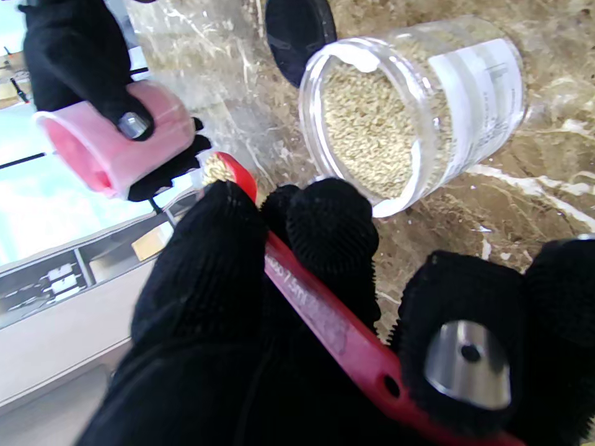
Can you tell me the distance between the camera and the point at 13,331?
33.98 inches

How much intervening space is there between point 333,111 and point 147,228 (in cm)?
109.3

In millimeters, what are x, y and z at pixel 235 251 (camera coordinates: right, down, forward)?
(-13, 6, 76)

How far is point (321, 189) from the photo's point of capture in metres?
0.086

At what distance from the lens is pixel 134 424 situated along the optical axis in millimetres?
51

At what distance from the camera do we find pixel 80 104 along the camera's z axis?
0.215 meters

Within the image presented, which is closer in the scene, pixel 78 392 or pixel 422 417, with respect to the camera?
pixel 422 417

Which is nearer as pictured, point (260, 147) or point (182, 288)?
point (182, 288)

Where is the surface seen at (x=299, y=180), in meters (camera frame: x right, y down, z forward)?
(0.003, -0.050, 0.399)

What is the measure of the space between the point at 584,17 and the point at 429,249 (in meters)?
0.180

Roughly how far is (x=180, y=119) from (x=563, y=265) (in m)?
0.237

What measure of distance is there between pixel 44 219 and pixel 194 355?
3030 mm

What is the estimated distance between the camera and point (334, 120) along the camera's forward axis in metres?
0.190

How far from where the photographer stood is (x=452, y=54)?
5.61 inches

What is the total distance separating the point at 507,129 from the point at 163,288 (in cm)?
17.7

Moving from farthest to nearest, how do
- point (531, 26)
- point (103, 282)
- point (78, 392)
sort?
point (103, 282) → point (78, 392) → point (531, 26)

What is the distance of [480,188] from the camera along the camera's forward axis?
213mm

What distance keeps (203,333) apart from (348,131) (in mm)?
153

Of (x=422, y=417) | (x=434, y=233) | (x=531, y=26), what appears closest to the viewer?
(x=422, y=417)

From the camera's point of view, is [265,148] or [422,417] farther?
[265,148]

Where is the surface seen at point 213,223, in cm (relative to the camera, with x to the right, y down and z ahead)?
(-1.9, 0.0, 7.9)

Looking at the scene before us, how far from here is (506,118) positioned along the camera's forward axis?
6.33 inches

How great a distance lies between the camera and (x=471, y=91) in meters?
0.143
